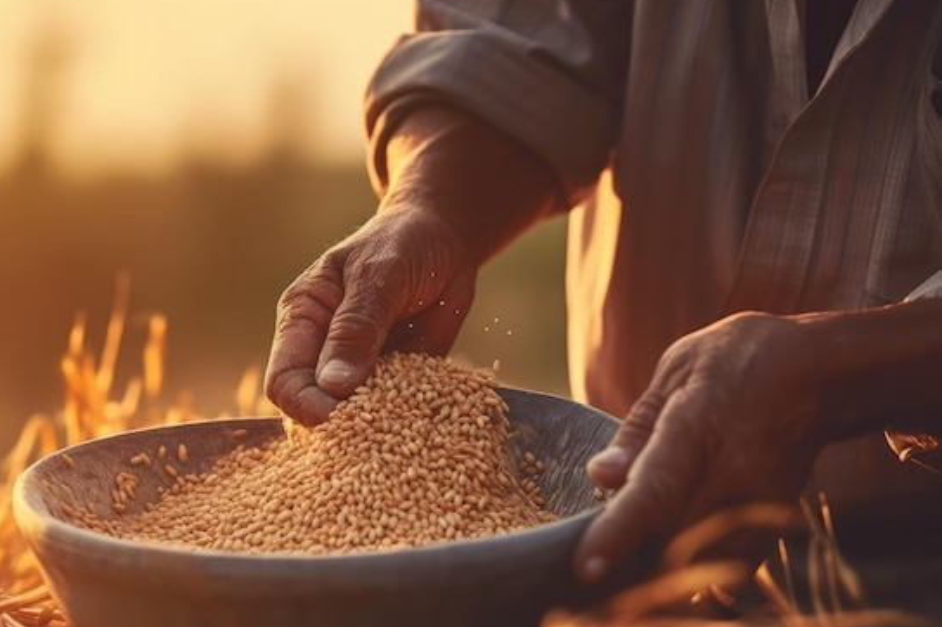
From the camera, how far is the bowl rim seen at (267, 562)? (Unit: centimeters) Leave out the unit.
103.4
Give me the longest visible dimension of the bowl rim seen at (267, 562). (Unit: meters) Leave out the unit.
0.300
